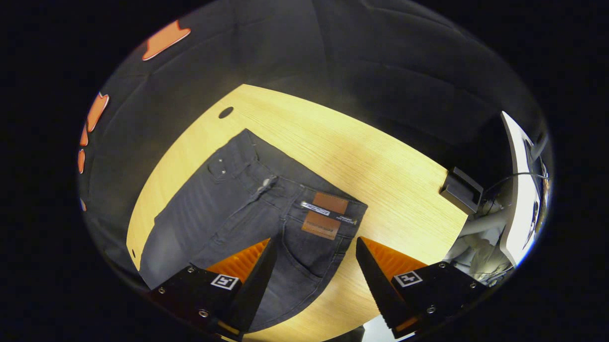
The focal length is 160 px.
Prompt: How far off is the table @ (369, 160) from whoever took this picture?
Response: 248 millimeters

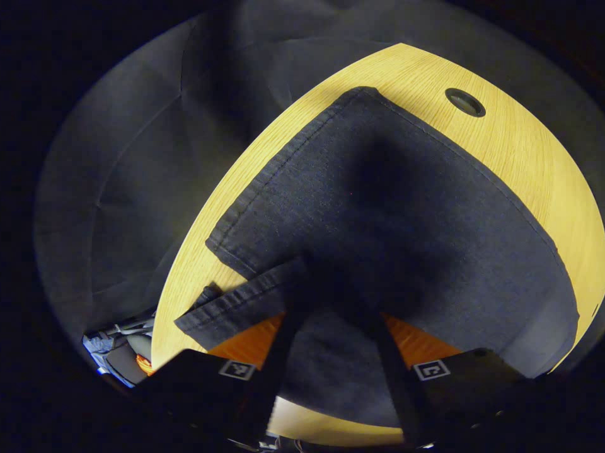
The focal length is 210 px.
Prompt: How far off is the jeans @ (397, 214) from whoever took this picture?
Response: 140 millimeters

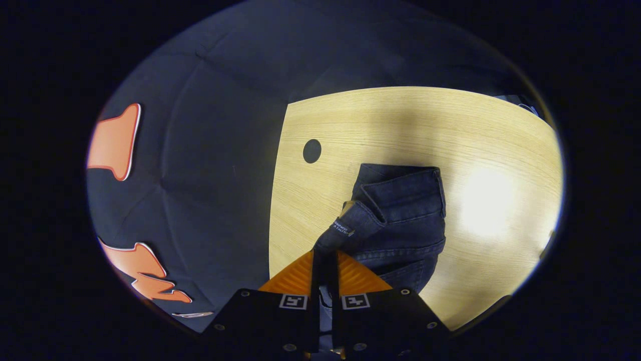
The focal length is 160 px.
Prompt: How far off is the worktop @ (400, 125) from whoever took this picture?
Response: 209 millimeters

